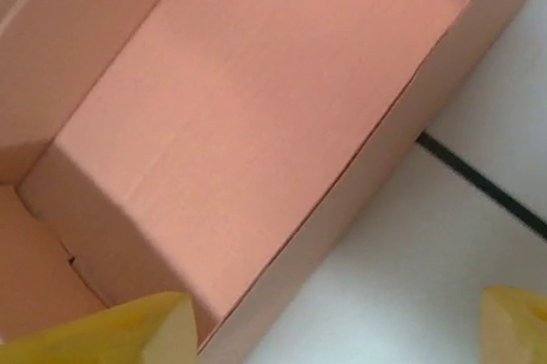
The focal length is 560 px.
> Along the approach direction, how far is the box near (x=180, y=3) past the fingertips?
4.6 inches.
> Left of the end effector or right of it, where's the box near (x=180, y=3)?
Left.
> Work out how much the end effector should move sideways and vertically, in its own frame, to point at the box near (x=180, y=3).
2.0 inches left and 0.9 inches up.
